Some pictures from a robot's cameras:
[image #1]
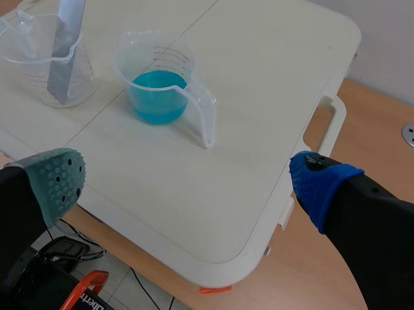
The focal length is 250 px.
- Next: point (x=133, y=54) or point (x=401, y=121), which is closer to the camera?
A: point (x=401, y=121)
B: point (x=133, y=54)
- B
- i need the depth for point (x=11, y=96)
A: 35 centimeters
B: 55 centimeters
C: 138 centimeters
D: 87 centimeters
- A
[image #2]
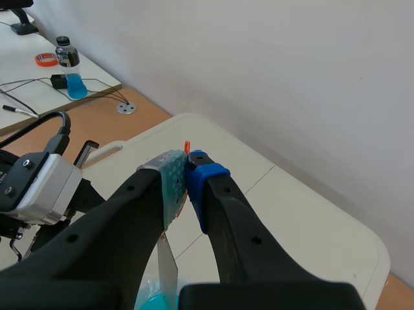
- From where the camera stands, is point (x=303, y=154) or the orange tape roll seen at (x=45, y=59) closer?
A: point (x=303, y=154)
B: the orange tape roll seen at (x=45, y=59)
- A
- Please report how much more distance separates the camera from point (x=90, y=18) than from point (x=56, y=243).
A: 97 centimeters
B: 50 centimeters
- A
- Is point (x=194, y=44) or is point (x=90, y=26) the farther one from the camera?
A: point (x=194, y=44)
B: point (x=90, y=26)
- B
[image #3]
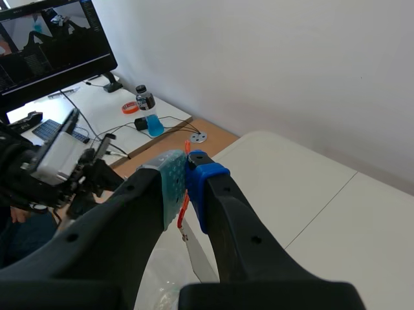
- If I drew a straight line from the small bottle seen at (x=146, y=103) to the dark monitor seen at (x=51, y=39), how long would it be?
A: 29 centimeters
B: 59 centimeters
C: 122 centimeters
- B
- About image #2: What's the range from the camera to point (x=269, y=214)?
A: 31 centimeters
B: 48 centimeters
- B
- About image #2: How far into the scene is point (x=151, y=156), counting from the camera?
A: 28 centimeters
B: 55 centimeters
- B
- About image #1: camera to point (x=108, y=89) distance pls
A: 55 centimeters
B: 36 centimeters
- B
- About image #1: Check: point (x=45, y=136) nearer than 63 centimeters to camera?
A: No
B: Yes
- B
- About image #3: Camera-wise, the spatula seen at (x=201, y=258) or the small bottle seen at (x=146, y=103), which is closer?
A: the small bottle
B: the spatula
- B
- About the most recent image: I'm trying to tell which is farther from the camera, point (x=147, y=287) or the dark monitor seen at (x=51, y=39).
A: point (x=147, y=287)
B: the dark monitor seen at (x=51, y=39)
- B
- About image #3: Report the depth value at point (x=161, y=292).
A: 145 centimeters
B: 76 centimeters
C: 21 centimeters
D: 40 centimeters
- D
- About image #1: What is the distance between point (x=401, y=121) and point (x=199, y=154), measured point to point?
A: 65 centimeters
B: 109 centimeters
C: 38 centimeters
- A
